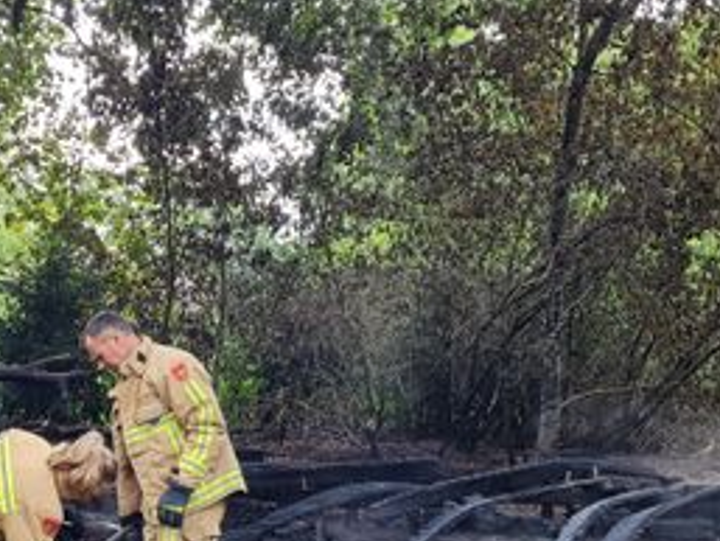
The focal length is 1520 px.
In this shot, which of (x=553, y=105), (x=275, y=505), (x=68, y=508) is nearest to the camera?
(x=68, y=508)

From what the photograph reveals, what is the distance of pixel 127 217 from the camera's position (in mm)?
16879

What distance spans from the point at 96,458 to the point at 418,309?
9.14 metres

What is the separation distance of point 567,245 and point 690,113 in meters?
1.57

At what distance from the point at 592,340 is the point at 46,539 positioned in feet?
32.6

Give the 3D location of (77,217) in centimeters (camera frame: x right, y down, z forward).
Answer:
(-319, -60, 1693)

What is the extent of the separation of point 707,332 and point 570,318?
46.9 inches

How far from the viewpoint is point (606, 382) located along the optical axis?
15.2 meters

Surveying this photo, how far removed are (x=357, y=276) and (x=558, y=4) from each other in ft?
10.6

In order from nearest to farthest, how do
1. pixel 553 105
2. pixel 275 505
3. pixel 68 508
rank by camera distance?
pixel 68 508 < pixel 275 505 < pixel 553 105

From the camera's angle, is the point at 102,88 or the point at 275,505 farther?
the point at 102,88

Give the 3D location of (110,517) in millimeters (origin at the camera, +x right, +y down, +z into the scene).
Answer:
(-1355, 1348, 8195)

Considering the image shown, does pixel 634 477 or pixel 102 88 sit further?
pixel 102 88

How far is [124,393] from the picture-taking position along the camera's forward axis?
21.5 feet

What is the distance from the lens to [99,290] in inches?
643

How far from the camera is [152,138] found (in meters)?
16.0

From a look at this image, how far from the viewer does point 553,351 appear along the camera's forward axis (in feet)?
48.0

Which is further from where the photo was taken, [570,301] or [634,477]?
[570,301]

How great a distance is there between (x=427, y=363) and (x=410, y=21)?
3.35 m

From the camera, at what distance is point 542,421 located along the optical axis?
48.2ft

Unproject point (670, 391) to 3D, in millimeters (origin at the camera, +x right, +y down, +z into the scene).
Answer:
(2850, 1124, 14830)

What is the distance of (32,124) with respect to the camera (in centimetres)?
1805

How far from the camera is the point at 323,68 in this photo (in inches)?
628
